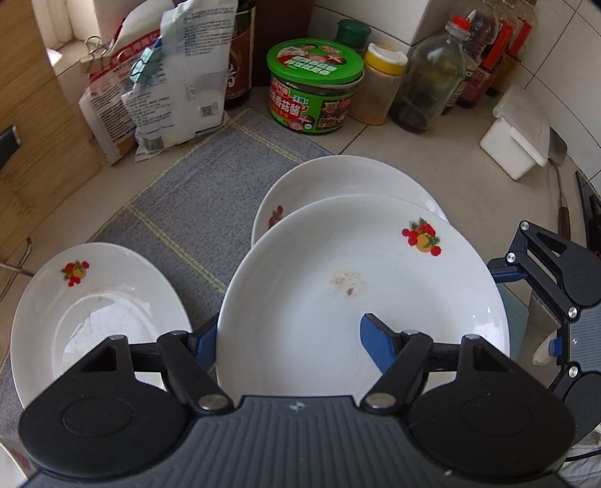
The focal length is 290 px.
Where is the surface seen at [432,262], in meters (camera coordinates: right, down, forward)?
(0.084, 0.012, 0.166)

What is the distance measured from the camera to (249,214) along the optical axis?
0.251 metres

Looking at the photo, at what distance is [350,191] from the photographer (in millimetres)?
262

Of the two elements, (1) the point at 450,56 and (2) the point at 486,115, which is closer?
(1) the point at 450,56

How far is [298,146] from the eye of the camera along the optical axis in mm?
294

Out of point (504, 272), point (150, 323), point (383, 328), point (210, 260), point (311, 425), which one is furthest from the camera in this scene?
point (210, 260)

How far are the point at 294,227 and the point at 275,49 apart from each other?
23.7cm

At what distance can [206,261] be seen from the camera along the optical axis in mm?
226

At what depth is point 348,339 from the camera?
0.150 metres

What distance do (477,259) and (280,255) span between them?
121 millimetres

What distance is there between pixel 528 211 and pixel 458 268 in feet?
1.014

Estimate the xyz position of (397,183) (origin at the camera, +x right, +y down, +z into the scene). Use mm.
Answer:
(92, -58, 254)

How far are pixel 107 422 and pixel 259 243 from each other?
10.5 cm

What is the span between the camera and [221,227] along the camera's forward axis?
0.242 metres

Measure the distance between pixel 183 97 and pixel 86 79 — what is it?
11.5 centimetres

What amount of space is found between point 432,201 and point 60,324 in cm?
35.7

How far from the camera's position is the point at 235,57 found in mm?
244

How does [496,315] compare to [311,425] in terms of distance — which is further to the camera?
[496,315]

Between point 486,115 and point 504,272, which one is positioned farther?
point 486,115

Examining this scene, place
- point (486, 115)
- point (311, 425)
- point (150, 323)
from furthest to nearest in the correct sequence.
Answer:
point (486, 115)
point (150, 323)
point (311, 425)

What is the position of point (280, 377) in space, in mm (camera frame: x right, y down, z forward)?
(-10, 69, 134)

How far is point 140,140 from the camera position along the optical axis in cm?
24.8

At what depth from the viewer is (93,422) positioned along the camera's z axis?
0.041 m
